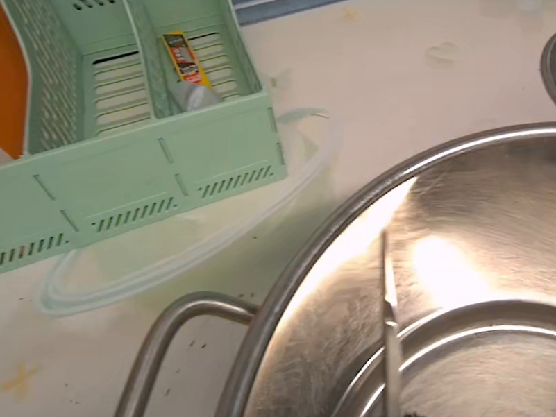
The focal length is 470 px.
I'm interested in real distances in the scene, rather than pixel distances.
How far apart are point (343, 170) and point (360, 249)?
0.236 m

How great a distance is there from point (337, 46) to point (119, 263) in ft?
1.003

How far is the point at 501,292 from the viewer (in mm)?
225

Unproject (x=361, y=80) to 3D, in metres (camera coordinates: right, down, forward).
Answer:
(0.089, -0.126, 0.482)

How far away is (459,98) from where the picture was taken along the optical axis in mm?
444

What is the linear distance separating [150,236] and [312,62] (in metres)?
0.239

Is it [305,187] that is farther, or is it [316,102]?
[316,102]

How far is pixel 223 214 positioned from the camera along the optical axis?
408mm

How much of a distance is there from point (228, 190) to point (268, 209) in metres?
0.037

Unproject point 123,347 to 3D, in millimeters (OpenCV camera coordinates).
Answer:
(-96, 85, 357)

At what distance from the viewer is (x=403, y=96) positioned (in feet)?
1.505

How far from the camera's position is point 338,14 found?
22.22 inches

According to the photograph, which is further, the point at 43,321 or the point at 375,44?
the point at 375,44

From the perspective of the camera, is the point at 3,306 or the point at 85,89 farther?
the point at 85,89

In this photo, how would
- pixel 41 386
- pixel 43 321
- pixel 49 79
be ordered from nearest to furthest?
pixel 41 386 → pixel 43 321 → pixel 49 79

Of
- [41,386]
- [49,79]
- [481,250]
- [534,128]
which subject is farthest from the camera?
[49,79]

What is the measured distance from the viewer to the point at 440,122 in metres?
0.430

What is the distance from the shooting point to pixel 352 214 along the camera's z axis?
174 millimetres

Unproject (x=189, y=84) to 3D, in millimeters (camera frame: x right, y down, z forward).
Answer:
(-82, -116, 491)

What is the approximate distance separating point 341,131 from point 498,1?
30.1cm

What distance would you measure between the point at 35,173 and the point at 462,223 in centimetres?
28.6

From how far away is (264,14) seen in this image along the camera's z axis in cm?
60.0

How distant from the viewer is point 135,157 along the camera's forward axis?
14.53 inches
